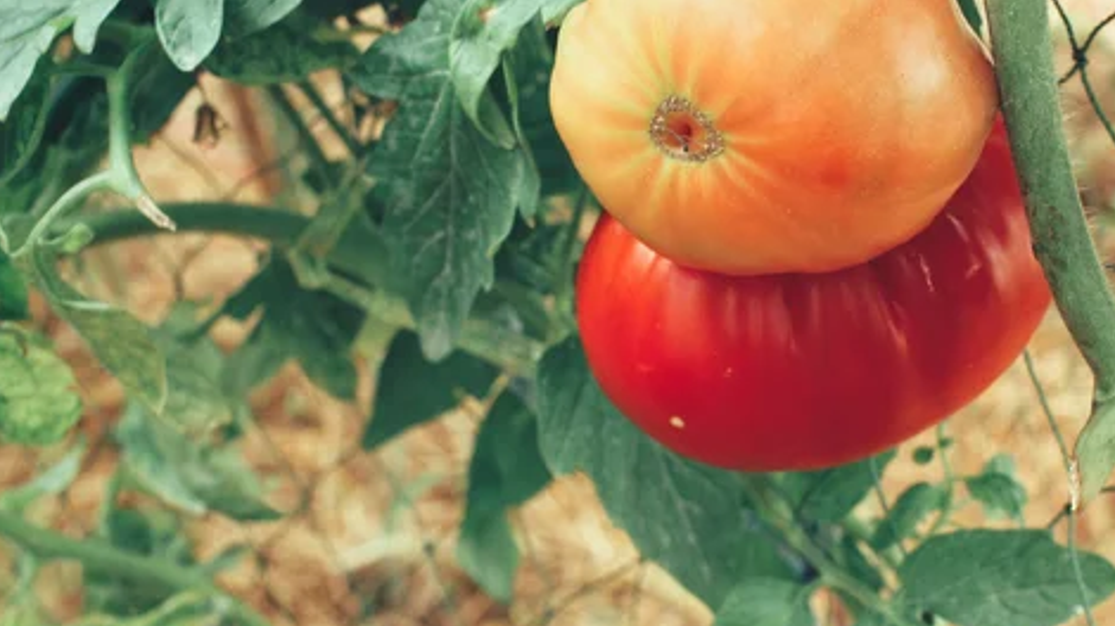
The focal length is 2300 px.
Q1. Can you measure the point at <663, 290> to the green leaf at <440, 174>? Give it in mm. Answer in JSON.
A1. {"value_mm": 68}

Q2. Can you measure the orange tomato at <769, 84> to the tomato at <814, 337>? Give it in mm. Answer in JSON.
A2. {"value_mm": 93}

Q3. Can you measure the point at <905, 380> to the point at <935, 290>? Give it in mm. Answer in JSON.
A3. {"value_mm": 24}

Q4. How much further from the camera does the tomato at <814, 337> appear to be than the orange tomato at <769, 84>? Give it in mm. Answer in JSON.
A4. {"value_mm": 78}

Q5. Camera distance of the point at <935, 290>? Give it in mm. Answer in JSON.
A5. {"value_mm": 524}

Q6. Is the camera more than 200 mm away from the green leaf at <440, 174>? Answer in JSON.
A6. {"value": true}

